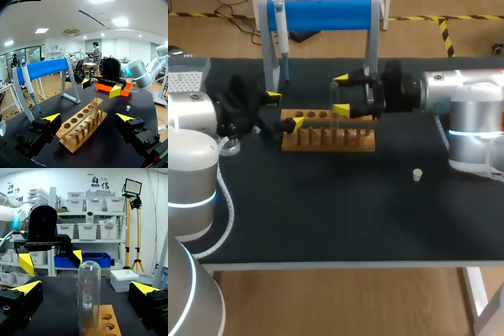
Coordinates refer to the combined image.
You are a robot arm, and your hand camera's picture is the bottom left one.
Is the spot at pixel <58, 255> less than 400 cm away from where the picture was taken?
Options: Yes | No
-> Yes
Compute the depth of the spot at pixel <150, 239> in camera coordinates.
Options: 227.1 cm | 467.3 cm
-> 227.1 cm
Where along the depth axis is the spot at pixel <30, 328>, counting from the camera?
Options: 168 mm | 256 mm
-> 256 mm
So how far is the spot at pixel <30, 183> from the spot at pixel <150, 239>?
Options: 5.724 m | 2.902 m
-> 2.902 m
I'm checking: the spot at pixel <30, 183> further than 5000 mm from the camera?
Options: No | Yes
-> No
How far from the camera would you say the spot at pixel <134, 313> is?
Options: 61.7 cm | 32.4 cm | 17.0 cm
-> 32.4 cm
